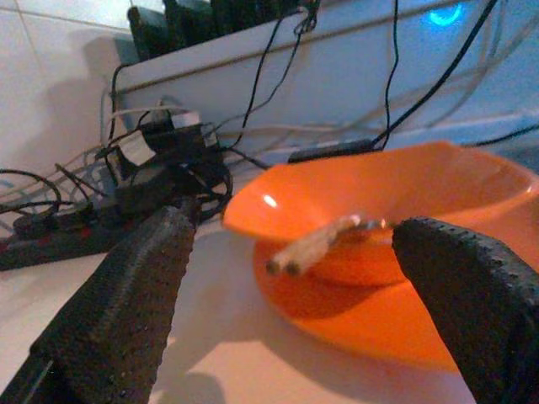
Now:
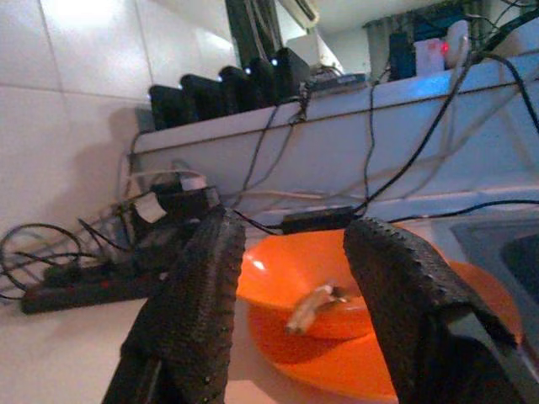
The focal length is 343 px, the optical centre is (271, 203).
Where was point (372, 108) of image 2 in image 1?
[396, 13]
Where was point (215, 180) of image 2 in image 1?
[210, 116]
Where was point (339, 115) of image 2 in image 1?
[355, 26]
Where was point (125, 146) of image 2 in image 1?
[106, 80]
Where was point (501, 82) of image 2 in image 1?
out of view
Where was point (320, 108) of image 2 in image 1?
[331, 19]
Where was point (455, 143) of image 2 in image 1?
[499, 52]
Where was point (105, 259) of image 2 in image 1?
[85, 206]
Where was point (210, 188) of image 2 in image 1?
[205, 125]
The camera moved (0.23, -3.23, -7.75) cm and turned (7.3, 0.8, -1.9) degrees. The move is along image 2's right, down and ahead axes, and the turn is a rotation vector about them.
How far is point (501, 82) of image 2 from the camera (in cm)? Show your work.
Same point in image 1: out of view, so can't triangulate
Depth by eye ≈ 48.6 cm
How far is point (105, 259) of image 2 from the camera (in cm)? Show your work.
Same point in image 1: (85, 206)
Lens distortion: small
Corrected for the turn = (85, 206) rotated by (-7.3, -0.8, 1.9) degrees = (76, 244)
Shift in x = 76 - 105 = -29 px
Pixels from centre = 76 - 271 = -195 px
Depth = (focal length · move right - pixels from centre · move ahead) / shift = (343 · 0.23 - (-195) · (-7.75)) / (-29) = (78.89 - 1511.25) / (-29) = -1432.36 / (-29) = 49.4 cm
